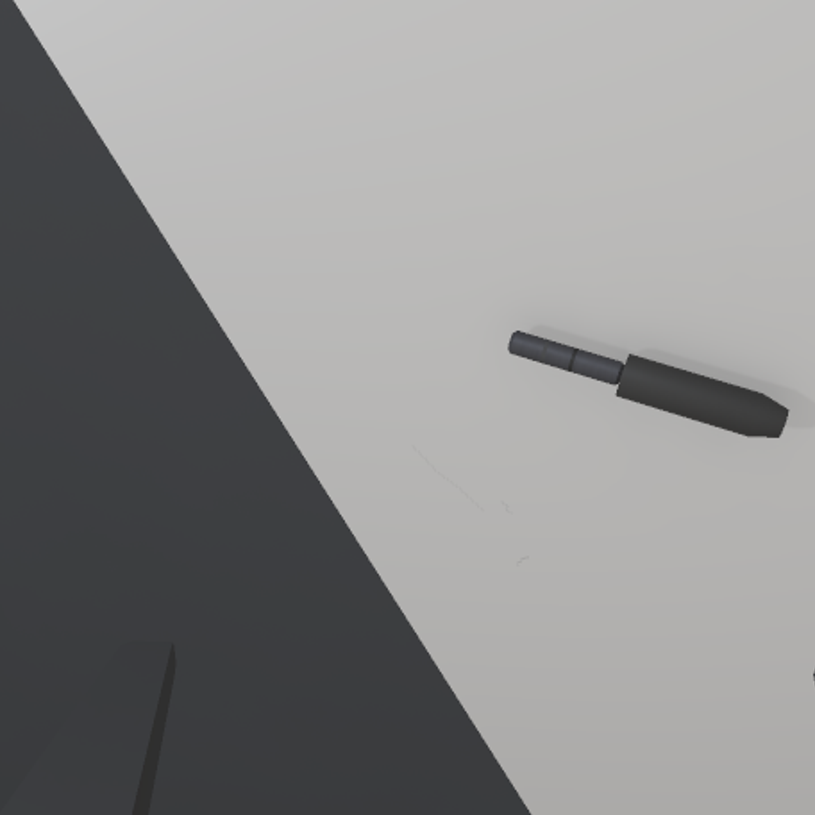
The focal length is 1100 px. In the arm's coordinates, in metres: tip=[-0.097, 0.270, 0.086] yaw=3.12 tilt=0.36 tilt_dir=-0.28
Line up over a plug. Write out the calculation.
Plug: pixel (663, 386)
Where the gripper would land: (669, 225)
Gap right in the image ~ 0.006 m
Gap up in the image ~ -0.037 m
Image right, in the arm's axes = (cos(yaw), sin(yaw)) = (cos(3.12), sin(3.12)) = (-1.000, 0.022)
Image up, in the arm's axes = (-sin(yaw), cos(yaw)) = (-0.022, -1.000)
Move = gap right * image right + gap up * image up = 0.006 * (-1.000, 0.022) + (-0.037) * (-0.022, -1.000) = (-0.005, 0.037) m
Goal = tip + move = (-0.097, 0.270) + (-0.005, 0.037) = (-0.102, 0.307) m
Distance to move = sqrt((-0.005)**2 + 0.037**2) = 0.037 m
Lined up before the move (within 0.02 m)? 0.037 >= 0.02, so no
